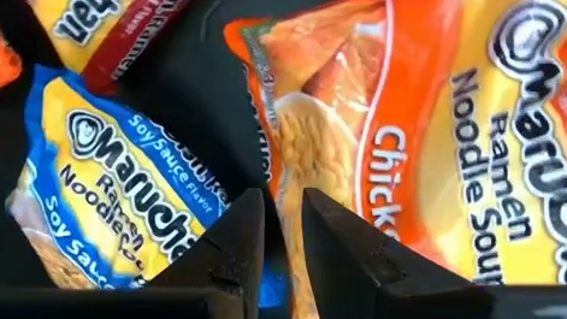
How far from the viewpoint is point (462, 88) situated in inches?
4.98

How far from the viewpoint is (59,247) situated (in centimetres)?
17.0

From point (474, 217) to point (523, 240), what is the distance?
0.015m

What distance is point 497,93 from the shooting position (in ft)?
0.407

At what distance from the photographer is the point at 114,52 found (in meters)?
0.174

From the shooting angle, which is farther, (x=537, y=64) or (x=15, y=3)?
(x=15, y=3)

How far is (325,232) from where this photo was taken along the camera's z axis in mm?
85

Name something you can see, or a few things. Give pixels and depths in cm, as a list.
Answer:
- orange chicken packet (436, 126): 13.0 cm
- blue soy sauce packet (117, 199): 16.0 cm

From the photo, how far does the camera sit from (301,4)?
168 mm

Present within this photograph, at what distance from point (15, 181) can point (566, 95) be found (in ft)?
0.933

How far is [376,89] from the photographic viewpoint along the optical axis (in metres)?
0.134

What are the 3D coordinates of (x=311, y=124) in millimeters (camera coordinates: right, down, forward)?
(9, -12, 141)

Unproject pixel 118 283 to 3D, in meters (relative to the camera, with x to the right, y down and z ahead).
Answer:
(-0.070, 0.053, 0.164)

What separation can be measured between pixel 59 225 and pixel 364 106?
0.455ft

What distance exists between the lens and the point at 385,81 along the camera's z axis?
13.3cm

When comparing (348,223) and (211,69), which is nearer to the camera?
(348,223)

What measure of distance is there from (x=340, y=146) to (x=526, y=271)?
6.8 cm

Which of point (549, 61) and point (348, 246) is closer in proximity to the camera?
point (348, 246)
